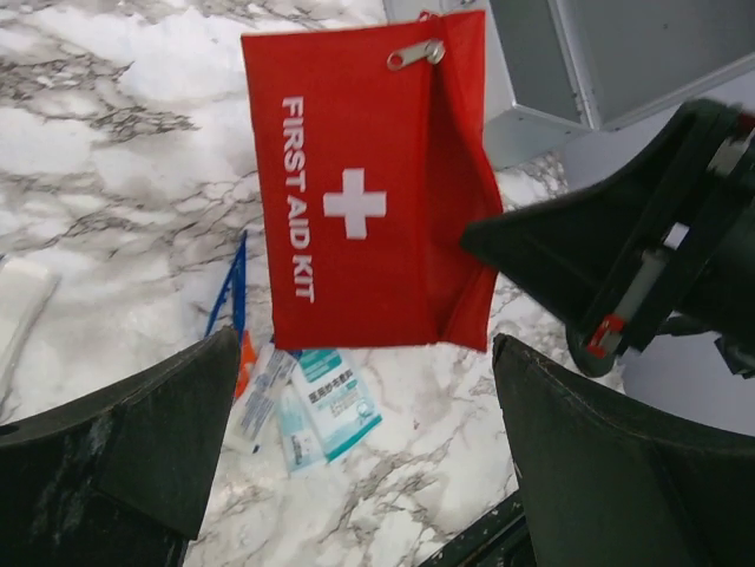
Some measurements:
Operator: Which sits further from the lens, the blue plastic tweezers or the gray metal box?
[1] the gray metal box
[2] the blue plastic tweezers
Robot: 1
